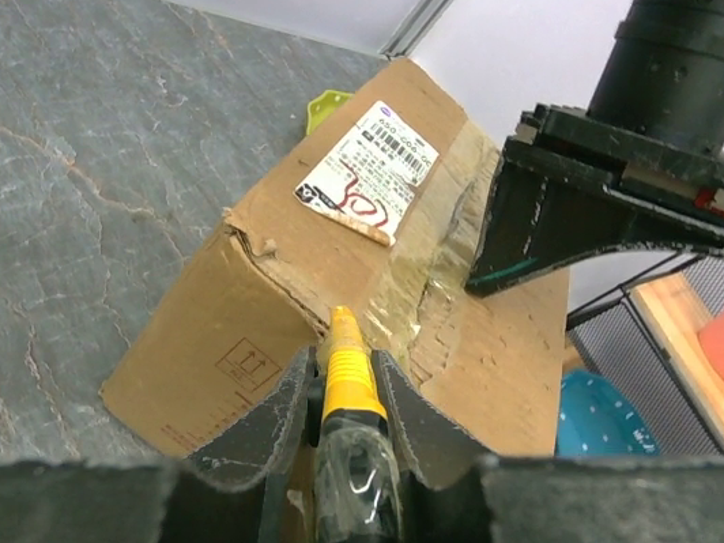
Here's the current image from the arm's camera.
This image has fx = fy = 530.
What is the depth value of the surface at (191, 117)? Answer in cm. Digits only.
50.2
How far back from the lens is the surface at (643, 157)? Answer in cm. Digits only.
20.6
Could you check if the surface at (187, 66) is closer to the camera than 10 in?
No.
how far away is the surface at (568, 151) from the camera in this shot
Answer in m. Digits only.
0.230
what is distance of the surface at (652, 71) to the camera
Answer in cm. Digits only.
20.9
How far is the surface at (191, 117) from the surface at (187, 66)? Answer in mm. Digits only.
74
